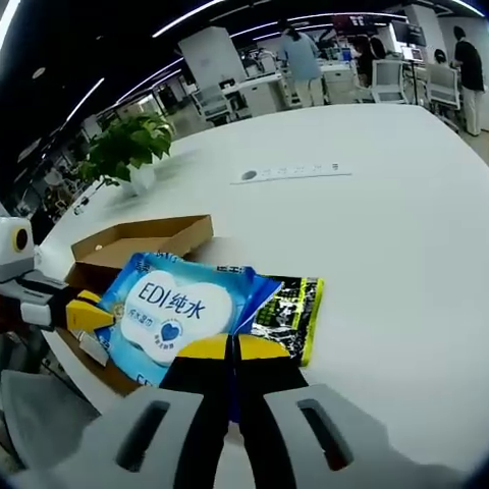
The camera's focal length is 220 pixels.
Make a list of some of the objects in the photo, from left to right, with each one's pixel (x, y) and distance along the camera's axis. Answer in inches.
brown cardboard box: [100, 257]; 15.1 in
green potted plant: [126, 150]; 24.1 in
gray office chair: [211, 103]; 112.1 in
white cabinet: [263, 98]; 100.2 in
white power strip: [329, 169]; 16.7 in
white cabinet: [339, 84]; 74.1 in

